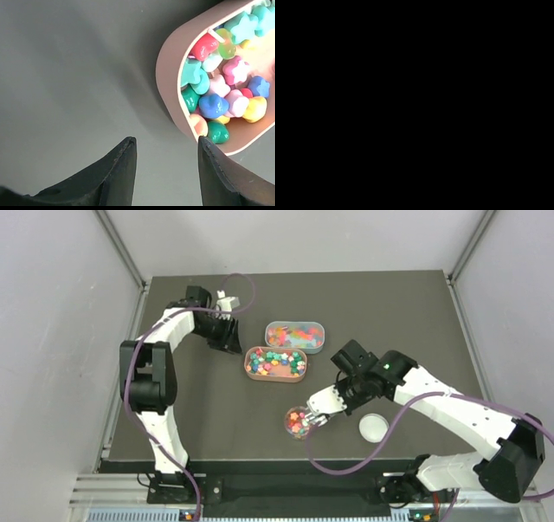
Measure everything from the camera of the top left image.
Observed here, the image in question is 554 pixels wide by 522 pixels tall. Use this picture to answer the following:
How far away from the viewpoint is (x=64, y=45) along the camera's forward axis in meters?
0.173

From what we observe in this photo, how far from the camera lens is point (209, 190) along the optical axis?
106mm

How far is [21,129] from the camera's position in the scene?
0.586 feet

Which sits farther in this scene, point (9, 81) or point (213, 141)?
point (213, 141)

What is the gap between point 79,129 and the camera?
192mm

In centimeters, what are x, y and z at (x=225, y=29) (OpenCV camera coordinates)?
(5.9, -4.9, 17.2)

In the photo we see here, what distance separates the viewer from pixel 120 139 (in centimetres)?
20.6

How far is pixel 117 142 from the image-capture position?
206 mm

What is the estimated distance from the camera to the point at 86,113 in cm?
19.1

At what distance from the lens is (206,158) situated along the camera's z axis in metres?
0.114

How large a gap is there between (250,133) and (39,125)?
0.158 meters

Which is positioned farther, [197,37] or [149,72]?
[149,72]

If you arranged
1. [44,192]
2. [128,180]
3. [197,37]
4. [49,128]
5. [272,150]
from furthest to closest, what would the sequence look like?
1. [272,150]
2. [49,128]
3. [197,37]
4. [128,180]
5. [44,192]

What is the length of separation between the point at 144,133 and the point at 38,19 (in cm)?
10.9

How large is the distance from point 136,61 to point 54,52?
0.184 ft

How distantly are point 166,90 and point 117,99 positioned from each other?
0.039 metres

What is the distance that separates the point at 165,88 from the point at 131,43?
0.040 meters

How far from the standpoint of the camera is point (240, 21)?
17.2 centimetres

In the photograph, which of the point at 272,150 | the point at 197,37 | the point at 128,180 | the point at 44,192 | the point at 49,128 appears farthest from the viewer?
the point at 272,150

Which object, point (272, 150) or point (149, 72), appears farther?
point (272, 150)

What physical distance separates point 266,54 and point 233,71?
0.052m

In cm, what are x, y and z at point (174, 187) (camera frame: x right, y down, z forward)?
(3.5, 7.9, 24.1)

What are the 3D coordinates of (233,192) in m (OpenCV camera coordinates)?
(0.027, 0.025, 0.071)
